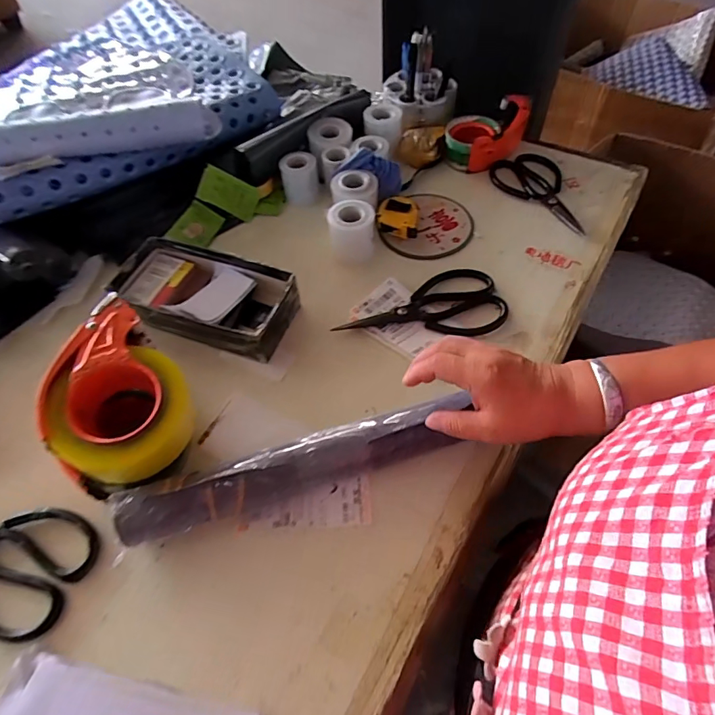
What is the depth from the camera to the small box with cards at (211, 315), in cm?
56.9
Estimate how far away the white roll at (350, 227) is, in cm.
61.9
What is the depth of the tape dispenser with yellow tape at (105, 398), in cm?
44.1
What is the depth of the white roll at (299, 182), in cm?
68.3
